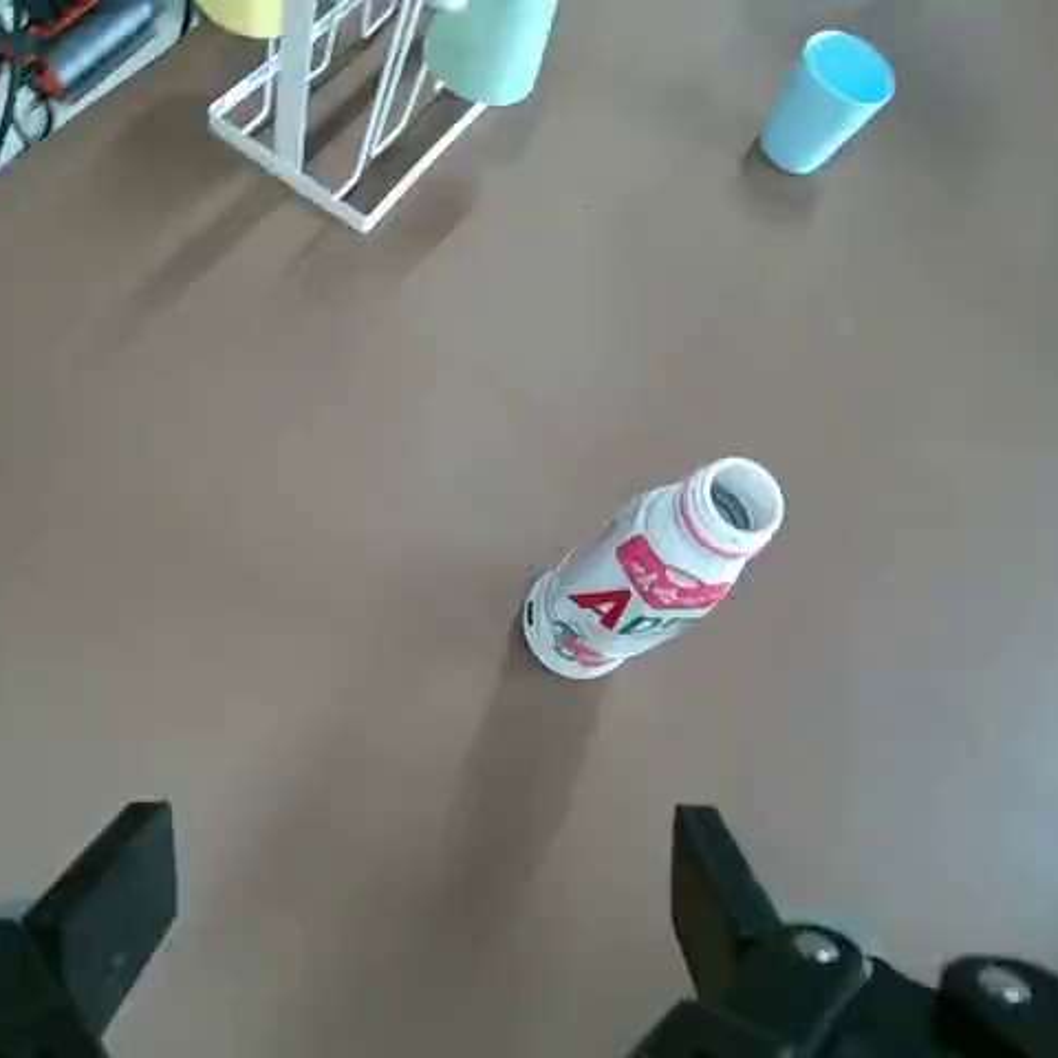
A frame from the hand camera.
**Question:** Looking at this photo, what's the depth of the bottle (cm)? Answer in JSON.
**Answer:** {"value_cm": 37.2}

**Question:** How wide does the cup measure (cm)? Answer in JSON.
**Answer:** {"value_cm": 6.7}

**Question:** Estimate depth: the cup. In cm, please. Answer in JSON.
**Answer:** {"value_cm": 64.3}

